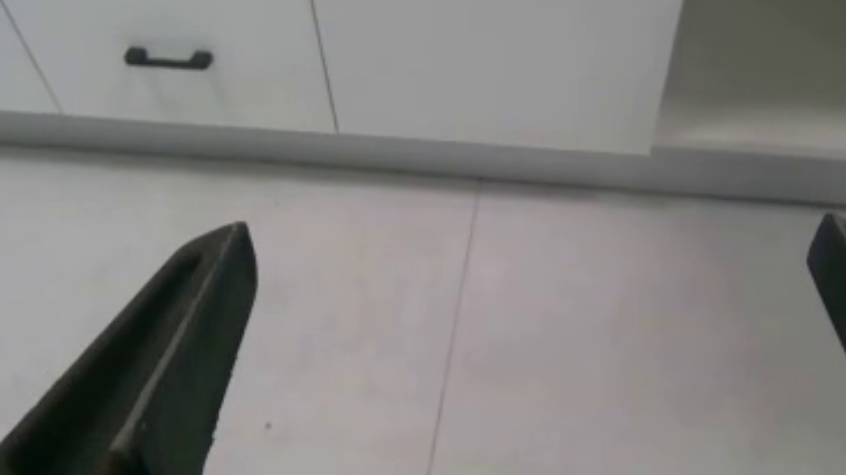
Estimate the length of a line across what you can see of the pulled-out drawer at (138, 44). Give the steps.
True size ≈ 35.5 cm
Edge pixels: (27, 40), (320, 53)
Size in pixels = sqrt((320 - 27)^2 + (53 - 40)^2) = 293 px
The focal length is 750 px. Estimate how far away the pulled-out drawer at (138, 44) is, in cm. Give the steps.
Distance from the camera = focal length * true size / size in pixels = 750 * 35.5 / 293 = 90.9 cm
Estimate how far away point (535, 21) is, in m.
0.790
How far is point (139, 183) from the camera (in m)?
1.028
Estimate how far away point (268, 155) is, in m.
1.042
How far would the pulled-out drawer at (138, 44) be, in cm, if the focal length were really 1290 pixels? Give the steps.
Distance from the camera = focal length * true size / size in pixels = 1290 * 35.5 / 293 = 156.3 cm
